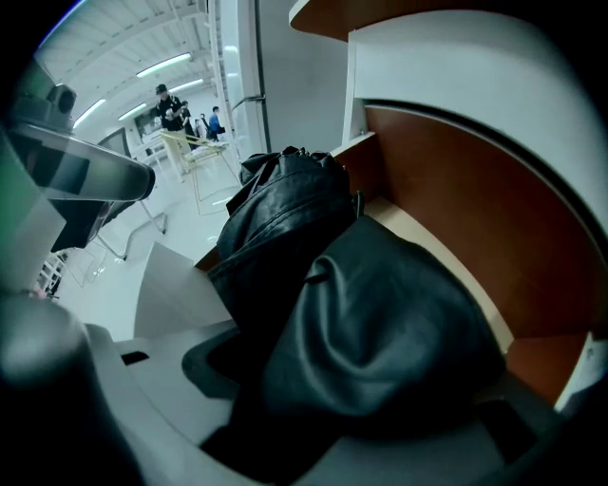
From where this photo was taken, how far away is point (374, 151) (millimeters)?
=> The camera is 143 millimeters from point (374, 151).
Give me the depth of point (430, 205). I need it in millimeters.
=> 127 millimeters.
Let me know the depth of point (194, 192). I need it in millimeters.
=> Roughly 1394 millimeters.
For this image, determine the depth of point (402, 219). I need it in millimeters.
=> It's roughly 171 millimeters from the lens.
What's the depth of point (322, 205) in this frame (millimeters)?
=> Depth: 95 millimeters.
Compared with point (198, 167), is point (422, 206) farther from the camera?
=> No.
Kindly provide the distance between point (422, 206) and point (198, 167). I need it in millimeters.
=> It comes to 3055 millimeters.
